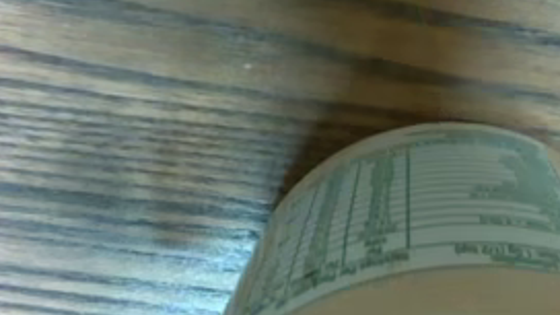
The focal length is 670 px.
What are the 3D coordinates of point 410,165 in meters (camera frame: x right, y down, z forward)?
(0.019, 0.001, 0.093)

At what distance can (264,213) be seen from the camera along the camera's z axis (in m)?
0.117

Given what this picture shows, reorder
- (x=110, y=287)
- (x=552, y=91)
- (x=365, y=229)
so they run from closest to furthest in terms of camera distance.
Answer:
(x=365, y=229)
(x=552, y=91)
(x=110, y=287)

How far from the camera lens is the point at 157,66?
11.1 cm

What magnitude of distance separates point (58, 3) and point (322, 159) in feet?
0.155

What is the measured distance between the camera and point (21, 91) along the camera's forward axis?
0.116m

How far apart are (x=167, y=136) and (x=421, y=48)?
4.4 centimetres

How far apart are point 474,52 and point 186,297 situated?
6.6 cm

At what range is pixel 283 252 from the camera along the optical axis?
89mm

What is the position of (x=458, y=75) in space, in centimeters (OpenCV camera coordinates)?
(2.8, -1.3, 10.3)

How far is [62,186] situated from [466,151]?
0.068 meters

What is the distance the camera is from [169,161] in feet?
0.381

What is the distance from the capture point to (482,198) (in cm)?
8.0

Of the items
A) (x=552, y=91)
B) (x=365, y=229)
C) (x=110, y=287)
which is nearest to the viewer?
(x=365, y=229)

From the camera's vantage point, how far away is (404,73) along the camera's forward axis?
104 millimetres

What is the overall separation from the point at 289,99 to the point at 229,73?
1.0 centimetres

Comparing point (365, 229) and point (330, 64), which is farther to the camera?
point (330, 64)

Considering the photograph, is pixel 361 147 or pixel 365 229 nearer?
pixel 365 229

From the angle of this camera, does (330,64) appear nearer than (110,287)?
Yes

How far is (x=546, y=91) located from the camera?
0.101 m

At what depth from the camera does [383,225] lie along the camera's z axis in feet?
0.260

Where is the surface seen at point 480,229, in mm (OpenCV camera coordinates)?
(23, 8, 73)
